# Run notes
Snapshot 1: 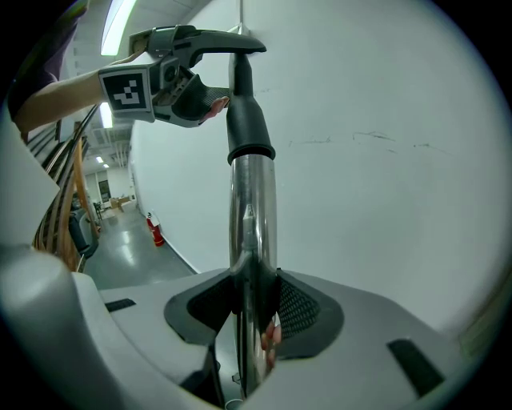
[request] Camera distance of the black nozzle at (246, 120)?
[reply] Around 3.9 in.
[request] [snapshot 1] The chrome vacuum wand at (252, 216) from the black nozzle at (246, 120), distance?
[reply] Just about 3.5 in.
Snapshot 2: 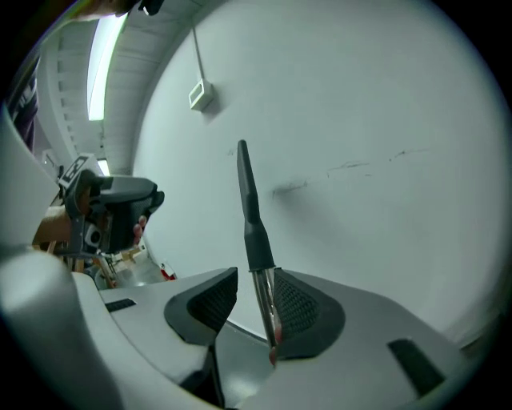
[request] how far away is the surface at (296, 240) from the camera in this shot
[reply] The camera is 11.7 in from the surface at (296, 240).
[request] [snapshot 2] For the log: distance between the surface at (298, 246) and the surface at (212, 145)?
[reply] roughly 16.3 in
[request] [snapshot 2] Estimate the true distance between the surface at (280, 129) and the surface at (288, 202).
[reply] I'd say 6.9 in.
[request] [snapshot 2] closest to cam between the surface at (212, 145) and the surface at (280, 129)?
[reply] That would be the surface at (280, 129).
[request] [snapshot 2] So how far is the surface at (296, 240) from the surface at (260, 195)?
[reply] About 6.0 in, straight-line.
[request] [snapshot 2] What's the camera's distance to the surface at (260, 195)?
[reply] Roughly 12.8 in.
